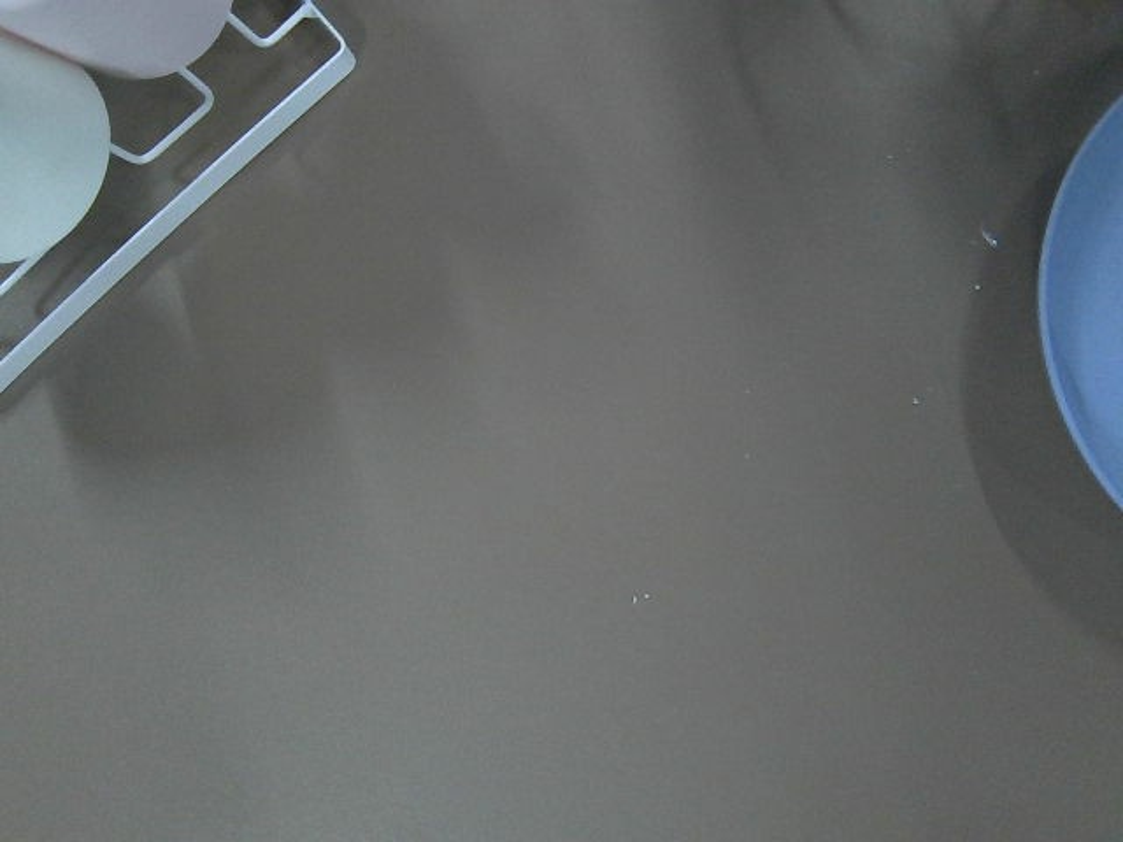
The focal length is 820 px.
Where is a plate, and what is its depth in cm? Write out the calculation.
Position in the image: (53, 106)
Edge pixels: (55, 57), (55, 241)
Apparent size = 241 - 57 = 184 px
Physical size ≈ 5.7 cm
Depth = focal length * physical size / apparent size = 820 * 5.7 / 184 = 25.4 cm
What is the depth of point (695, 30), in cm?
34.3
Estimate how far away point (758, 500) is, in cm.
33.0
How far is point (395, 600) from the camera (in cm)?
33.9
